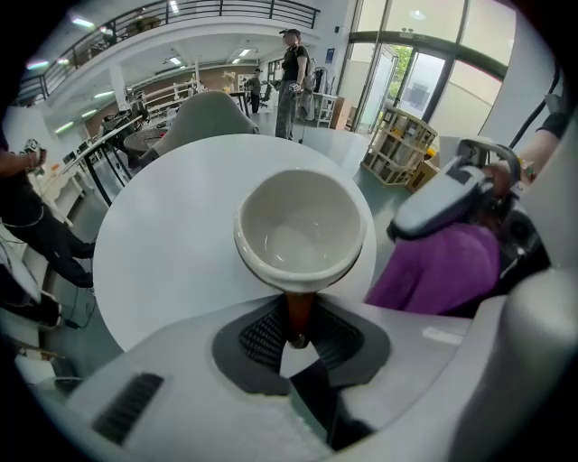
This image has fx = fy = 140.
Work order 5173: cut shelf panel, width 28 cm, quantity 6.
### Give the depth of the spot at (x=296, y=196) relative to the camera. I need it in centimeters.
Roughly 11.2 centimetres.

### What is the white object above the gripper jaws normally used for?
Holding drinks

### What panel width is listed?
The listed panel width is 28 cm.

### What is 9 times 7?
63

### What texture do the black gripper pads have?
The black pads have a ridged, grid-like texture.

### Compare the depth of the spot at (x=338, y=349) and the mug near (x=302, y=226); which is closer to the camera?
The spot at (x=338, y=349).

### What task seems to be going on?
Gripping or moving a cup

